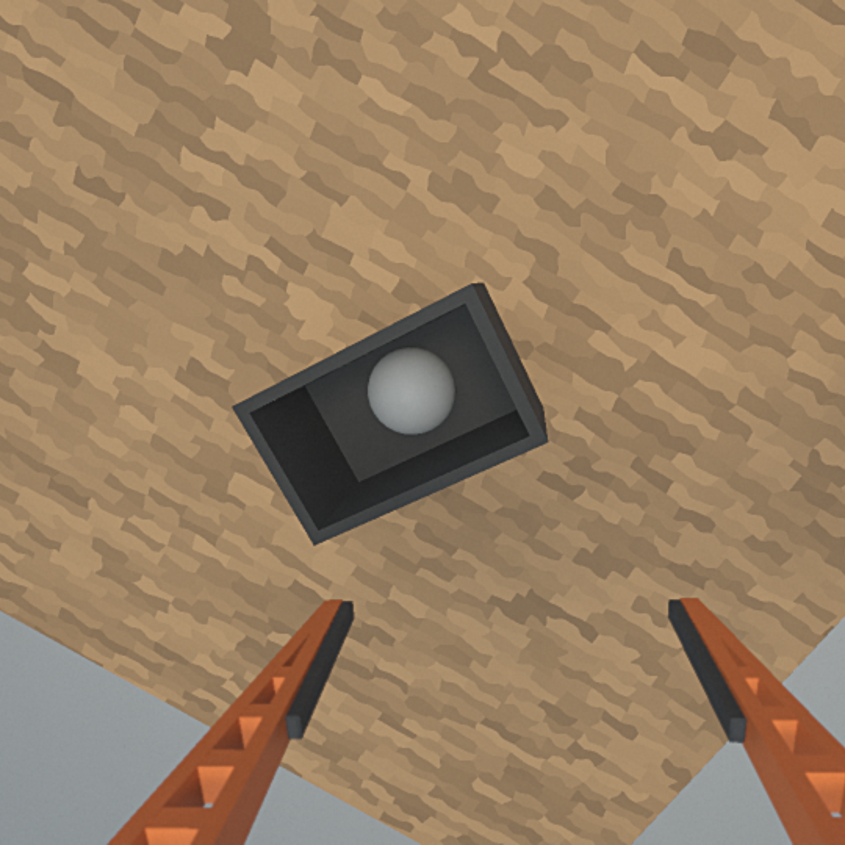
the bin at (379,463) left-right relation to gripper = Left
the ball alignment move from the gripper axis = 6 cm left, 1 cm up
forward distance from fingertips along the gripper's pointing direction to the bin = 28 cm
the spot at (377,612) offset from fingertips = 10 cm left, 19 cm down, 28 cm forward
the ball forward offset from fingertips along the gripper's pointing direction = 22 cm
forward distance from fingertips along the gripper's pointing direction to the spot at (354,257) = 28 cm
